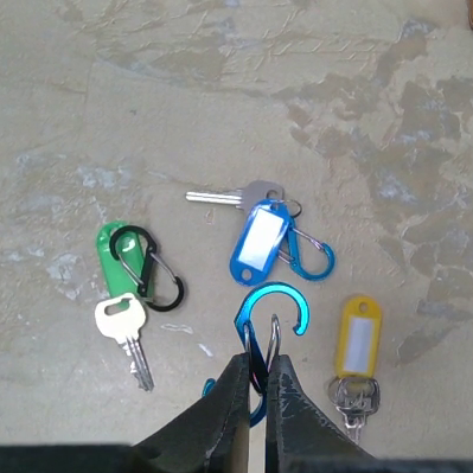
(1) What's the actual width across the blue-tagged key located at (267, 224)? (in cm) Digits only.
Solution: 2.2
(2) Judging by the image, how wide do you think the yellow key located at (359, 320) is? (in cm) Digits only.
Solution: 2.2
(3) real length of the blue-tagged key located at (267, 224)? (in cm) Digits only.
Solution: 4.8
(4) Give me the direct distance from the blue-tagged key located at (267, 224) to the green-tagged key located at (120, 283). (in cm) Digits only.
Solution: 8.4
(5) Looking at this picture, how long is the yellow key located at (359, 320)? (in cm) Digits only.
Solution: 4.4
